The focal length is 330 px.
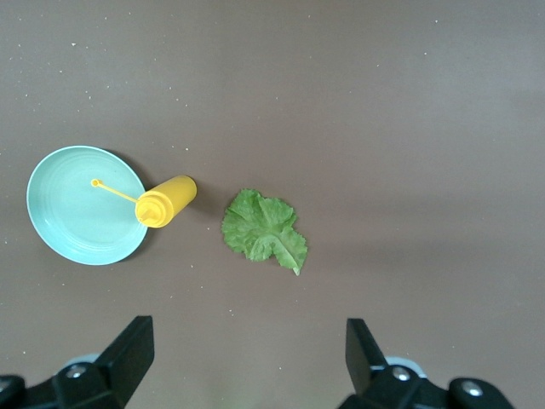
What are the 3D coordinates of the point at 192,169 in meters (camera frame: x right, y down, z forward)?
(-0.135, -0.059, 0.537)

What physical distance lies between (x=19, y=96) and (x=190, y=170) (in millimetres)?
289

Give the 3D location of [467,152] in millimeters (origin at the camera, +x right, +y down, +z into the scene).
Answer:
(308, -87, 525)

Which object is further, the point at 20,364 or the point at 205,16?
the point at 20,364

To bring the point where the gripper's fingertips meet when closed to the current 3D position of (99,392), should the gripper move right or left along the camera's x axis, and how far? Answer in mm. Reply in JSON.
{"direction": "left", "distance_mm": 40}

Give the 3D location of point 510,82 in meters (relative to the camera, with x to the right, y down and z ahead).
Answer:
(0.361, -0.190, 0.500)

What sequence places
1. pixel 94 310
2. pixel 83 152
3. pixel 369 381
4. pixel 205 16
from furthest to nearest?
1. pixel 94 310
2. pixel 83 152
3. pixel 205 16
4. pixel 369 381

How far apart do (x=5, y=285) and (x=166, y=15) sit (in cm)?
54.7

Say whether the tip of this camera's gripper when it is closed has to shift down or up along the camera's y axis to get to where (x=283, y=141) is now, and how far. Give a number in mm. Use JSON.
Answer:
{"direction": "up", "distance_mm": 162}

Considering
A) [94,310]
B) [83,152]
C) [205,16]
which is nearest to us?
[205,16]

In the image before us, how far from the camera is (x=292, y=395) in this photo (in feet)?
2.087

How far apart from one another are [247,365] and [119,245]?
323 mm

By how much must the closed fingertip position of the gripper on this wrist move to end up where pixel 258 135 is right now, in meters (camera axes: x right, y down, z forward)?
(-0.015, -0.172, 0.359)

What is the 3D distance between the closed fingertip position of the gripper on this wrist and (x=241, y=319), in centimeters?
46.2

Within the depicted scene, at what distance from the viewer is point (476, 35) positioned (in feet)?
1.595

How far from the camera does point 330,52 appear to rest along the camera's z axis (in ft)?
1.619

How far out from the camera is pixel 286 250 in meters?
0.554

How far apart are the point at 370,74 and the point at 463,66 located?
141mm

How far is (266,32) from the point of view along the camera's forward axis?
488 millimetres

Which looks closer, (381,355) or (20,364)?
(381,355)

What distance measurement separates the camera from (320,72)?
0.500 meters

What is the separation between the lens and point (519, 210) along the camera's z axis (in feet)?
1.790

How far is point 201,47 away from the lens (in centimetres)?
49.4

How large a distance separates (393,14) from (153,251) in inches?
21.12

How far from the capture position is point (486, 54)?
49.1 cm

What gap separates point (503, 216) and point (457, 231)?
0.258 feet
